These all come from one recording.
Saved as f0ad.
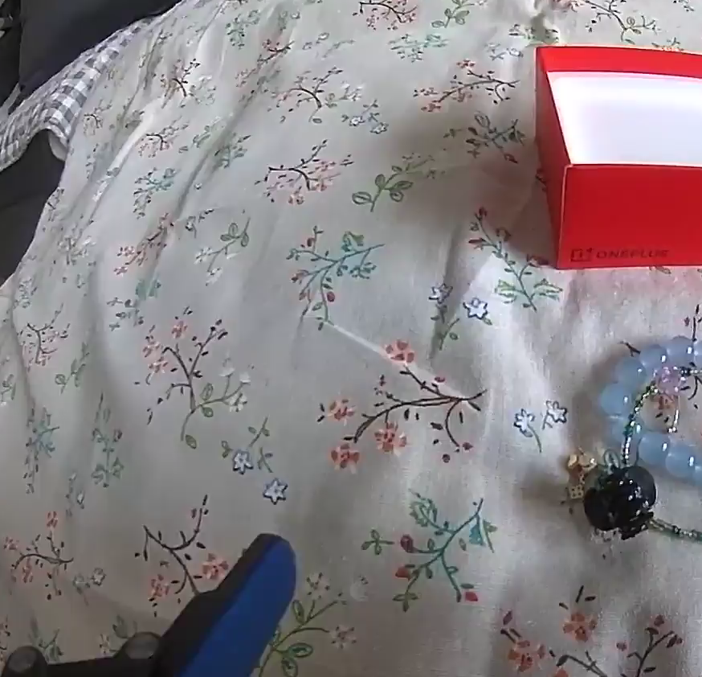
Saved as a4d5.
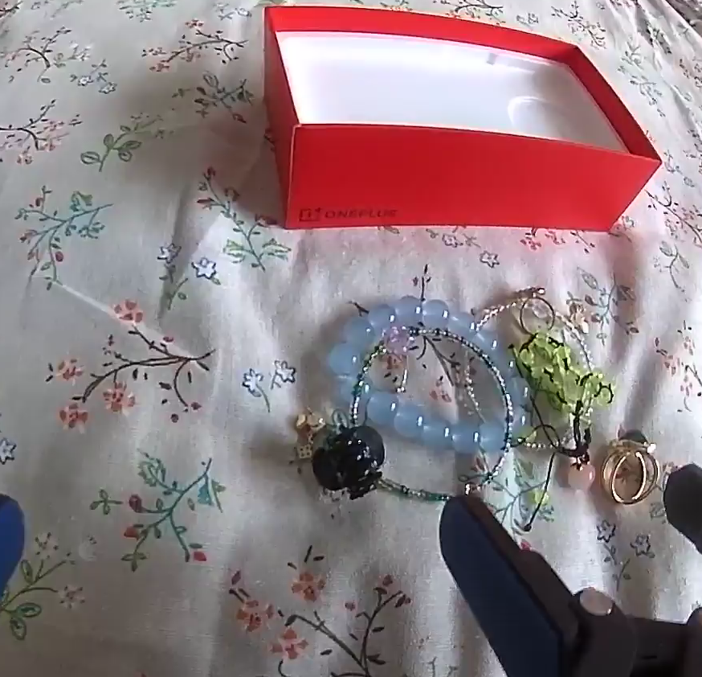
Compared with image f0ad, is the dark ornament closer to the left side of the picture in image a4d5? yes
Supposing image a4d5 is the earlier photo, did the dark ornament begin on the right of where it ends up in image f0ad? no
